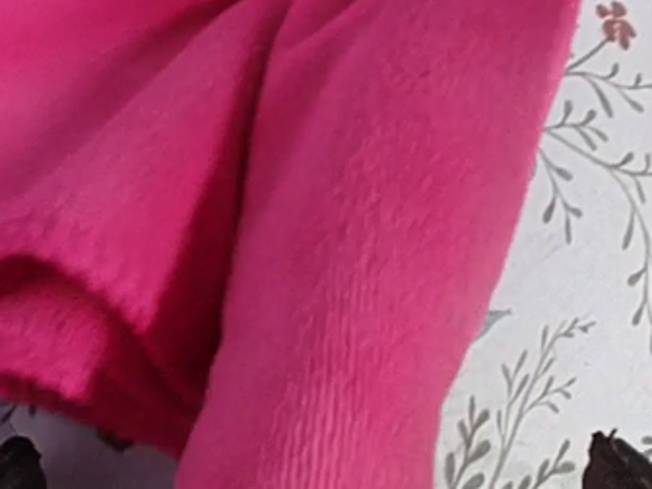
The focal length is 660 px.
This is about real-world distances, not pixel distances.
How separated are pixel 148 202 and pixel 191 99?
0.058 feet

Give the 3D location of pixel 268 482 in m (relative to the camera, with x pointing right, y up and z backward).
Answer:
(-0.006, -0.025, -0.066)

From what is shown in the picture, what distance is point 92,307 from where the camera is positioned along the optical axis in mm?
85

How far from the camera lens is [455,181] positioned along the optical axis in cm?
8.3

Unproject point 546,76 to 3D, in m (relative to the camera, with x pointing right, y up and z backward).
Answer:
(0.034, 0.025, -0.095)

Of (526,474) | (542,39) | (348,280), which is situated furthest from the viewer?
(526,474)

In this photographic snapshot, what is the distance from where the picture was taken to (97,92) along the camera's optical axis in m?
0.099

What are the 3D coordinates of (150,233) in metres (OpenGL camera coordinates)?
(-0.023, 0.001, -0.084)

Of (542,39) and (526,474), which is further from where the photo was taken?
(526,474)

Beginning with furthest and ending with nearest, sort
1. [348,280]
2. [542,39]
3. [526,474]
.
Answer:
[526,474] → [542,39] → [348,280]

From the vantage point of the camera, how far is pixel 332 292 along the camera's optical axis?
0.075m

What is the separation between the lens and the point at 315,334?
7.2cm

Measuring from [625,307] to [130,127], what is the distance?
133 mm

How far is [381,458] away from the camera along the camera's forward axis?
0.073 meters

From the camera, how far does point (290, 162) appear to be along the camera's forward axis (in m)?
0.086

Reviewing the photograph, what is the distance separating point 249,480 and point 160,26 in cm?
7.7

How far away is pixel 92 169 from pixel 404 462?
5.4cm

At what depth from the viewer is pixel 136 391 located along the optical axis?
9.3cm

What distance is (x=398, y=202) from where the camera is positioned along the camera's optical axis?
0.079m

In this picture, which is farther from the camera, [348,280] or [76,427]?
[76,427]

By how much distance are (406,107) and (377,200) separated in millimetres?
14

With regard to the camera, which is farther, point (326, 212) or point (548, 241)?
point (548, 241)
